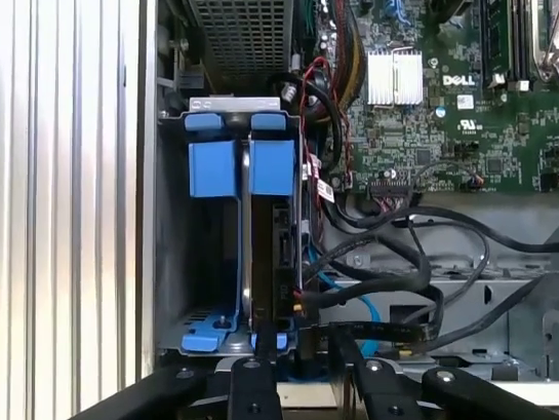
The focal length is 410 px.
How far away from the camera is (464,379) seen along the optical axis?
0.094 metres

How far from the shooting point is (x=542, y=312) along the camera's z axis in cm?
21.6

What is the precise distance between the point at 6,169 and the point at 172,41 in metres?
0.232

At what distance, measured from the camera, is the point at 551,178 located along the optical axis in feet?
1.079

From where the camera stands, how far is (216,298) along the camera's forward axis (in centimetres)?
30.8

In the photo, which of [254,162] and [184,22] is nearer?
[254,162]

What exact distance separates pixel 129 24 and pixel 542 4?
35.5 centimetres

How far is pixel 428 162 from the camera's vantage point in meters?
0.335

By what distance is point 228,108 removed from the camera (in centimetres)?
19.7

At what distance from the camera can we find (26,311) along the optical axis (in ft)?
1.111

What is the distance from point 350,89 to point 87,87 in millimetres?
234

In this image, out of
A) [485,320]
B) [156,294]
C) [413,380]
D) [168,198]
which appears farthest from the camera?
[485,320]

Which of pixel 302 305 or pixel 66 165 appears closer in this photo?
pixel 302 305

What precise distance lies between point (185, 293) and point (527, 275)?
228 mm

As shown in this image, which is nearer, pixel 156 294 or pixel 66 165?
pixel 156 294

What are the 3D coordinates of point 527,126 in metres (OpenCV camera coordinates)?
(0.205, -0.069, 0.338)

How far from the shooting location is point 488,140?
0.338 m

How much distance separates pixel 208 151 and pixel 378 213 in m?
0.185

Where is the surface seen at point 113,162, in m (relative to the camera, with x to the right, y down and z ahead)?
(-0.145, -0.041, 0.352)

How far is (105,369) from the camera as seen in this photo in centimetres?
33.6

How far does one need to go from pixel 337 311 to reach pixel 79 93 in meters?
0.290

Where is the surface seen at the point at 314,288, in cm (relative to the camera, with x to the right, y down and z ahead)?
(1.9, 4.3, 22.3)

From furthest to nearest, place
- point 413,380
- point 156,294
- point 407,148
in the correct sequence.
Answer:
point 407,148 → point 156,294 → point 413,380
